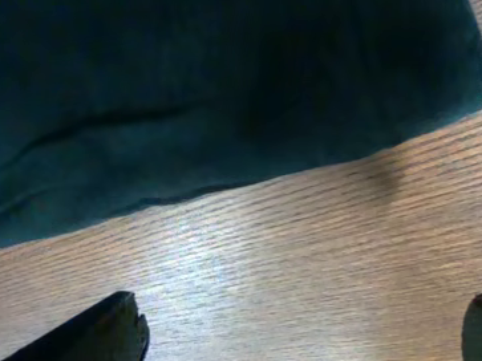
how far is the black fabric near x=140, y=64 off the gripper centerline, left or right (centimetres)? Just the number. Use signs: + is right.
-4.2
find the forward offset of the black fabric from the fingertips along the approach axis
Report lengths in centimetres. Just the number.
3.8
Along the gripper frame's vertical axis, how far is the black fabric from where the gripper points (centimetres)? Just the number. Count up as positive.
+4.7
